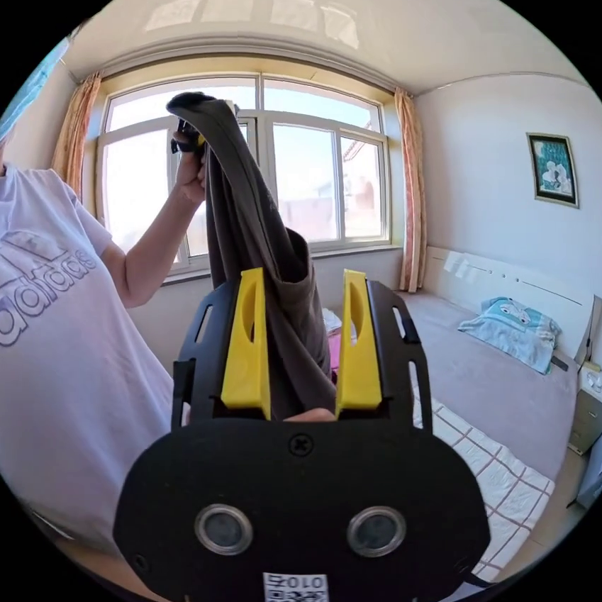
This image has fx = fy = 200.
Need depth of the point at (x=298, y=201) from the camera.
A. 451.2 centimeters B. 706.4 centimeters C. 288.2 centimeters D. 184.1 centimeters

D.

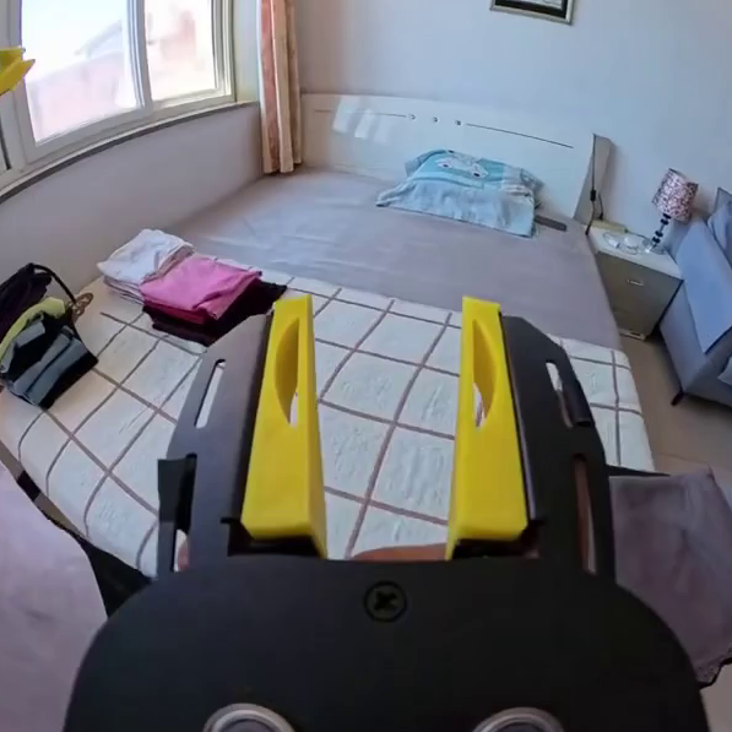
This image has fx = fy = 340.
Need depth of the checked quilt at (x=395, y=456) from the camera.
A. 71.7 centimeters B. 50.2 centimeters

A.

